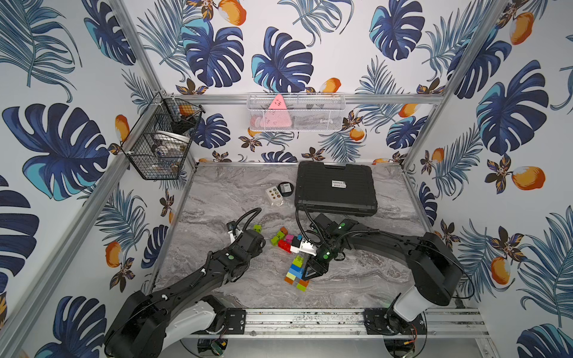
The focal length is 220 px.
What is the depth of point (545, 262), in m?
0.574
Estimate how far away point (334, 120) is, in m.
0.902
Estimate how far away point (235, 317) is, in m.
0.767
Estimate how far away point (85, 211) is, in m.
0.577
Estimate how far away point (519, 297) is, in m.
0.635
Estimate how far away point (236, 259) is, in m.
0.622
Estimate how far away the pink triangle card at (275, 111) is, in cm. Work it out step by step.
Edge pixels: (275, 96), (275, 126)
Real size ≈ 12.0 cm
Size in the image = 126 − 96 = 30 px
Depth = focal length × real size / size in the image = 220 × 12.0 / 30 = 88.0 cm
